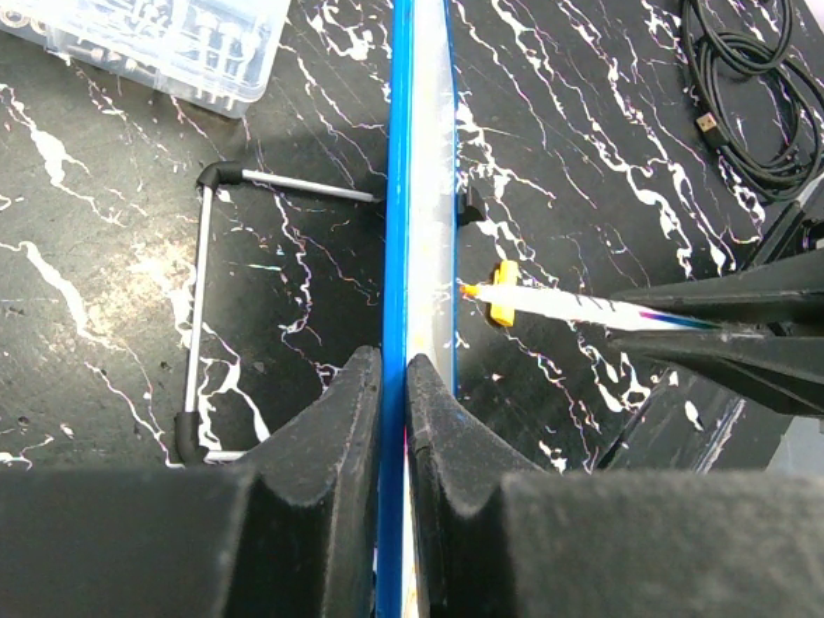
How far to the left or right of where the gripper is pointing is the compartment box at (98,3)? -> The lateral move that lines the hand up with the compartment box at (98,3) is 15.0 centimeters to the left.
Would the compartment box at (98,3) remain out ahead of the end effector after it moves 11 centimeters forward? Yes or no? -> Yes.
